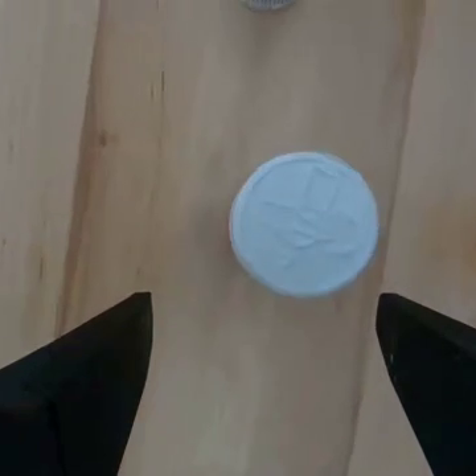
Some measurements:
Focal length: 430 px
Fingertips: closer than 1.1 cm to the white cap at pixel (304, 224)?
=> No
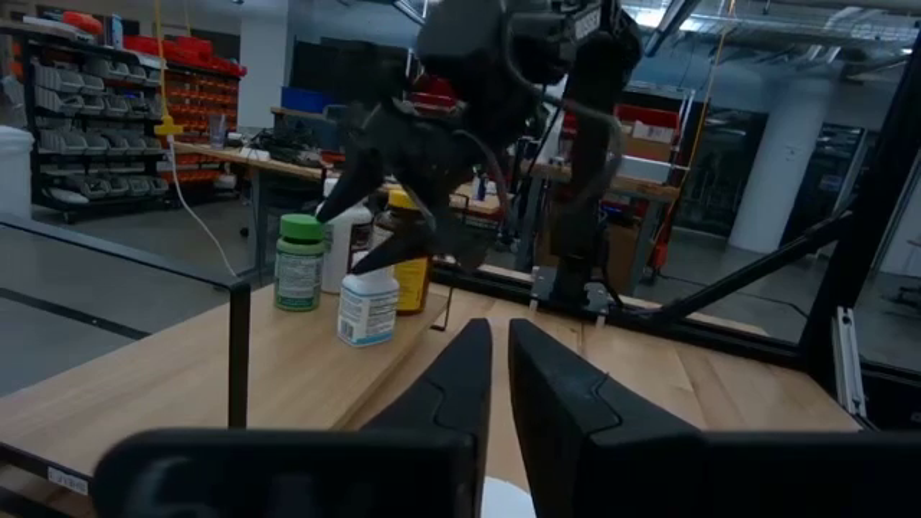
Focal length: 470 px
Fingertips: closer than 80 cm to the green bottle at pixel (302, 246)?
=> Yes
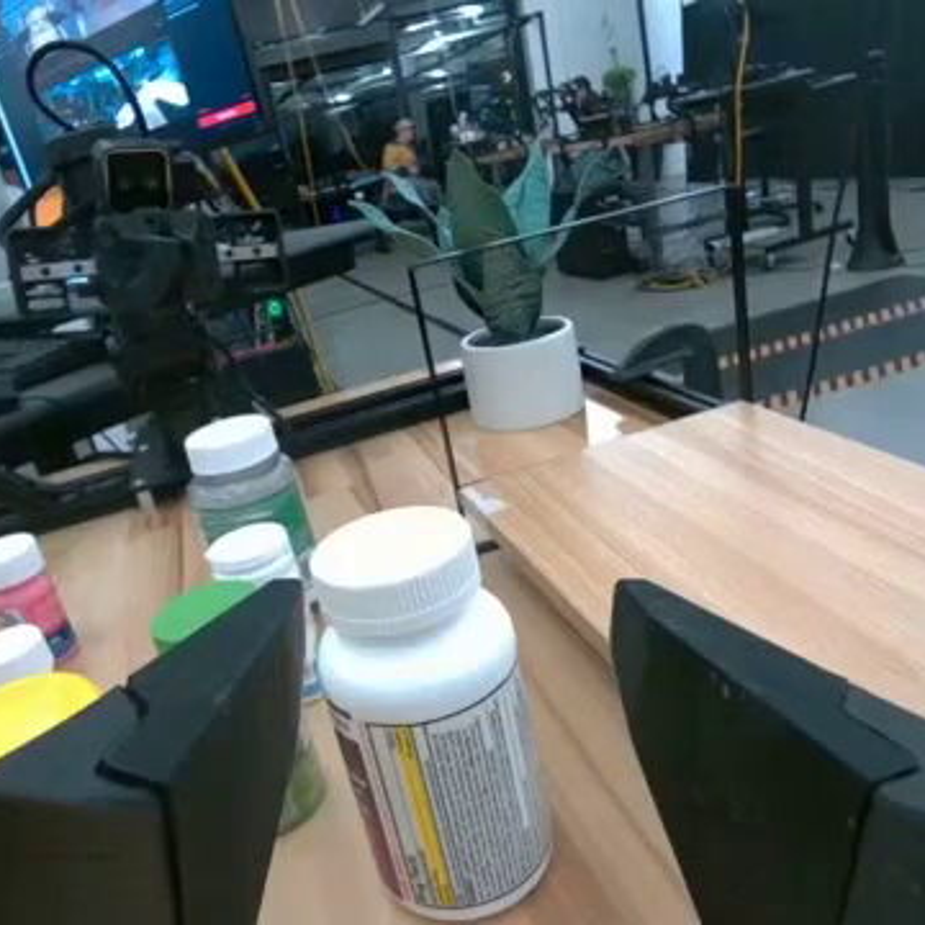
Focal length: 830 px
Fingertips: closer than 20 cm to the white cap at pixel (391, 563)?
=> Yes
